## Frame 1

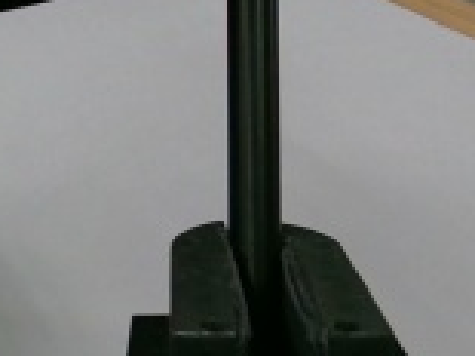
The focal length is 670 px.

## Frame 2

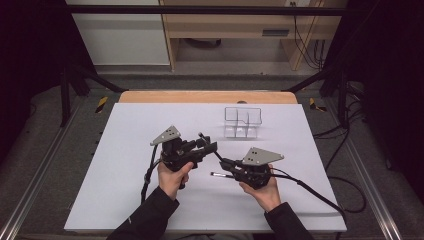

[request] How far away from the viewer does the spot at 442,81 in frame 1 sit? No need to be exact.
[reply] 44 cm, roughly.
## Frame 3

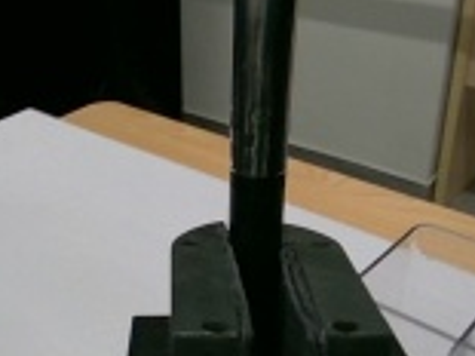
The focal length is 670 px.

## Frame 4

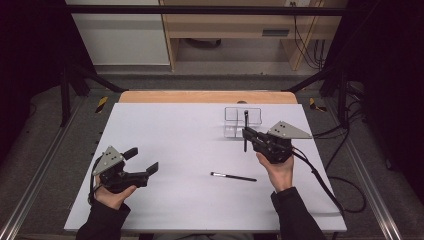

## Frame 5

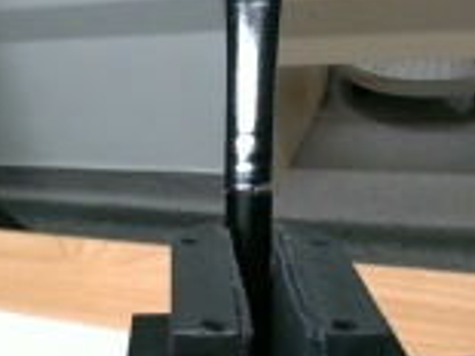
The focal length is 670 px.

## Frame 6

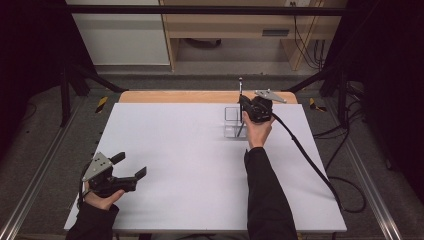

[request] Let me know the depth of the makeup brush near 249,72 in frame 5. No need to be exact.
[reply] About 9 cm from the camera.
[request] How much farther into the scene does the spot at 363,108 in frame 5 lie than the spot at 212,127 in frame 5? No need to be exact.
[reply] The gap is 40 cm.
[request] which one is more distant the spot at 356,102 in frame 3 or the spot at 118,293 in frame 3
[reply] The spot at 356,102 in frame 3 is the farther one.
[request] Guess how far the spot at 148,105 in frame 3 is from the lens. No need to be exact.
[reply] Somewhere near 168 cm.
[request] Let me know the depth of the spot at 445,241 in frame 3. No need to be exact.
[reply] Depth: 27 cm.
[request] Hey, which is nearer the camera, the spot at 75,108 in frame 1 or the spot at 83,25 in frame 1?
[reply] The spot at 75,108 in frame 1 is nearer the lens.
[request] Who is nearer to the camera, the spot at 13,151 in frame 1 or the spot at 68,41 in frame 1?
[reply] The spot at 13,151 in frame 1, it seems.
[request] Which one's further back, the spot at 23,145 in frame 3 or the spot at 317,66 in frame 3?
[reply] The spot at 317,66 in frame 3 is deeper.
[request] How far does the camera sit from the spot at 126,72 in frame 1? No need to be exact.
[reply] The camera is 44 cm from the spot at 126,72 in frame 1.
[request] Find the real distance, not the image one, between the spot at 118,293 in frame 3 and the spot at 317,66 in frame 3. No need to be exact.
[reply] About 134 cm, straight-line.
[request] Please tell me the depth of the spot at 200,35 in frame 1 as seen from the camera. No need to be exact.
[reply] 49 cm or so.
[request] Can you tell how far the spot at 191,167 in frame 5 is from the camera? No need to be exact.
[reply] Maybe 158 cm.
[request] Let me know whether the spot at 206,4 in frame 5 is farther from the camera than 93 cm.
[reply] Yes.
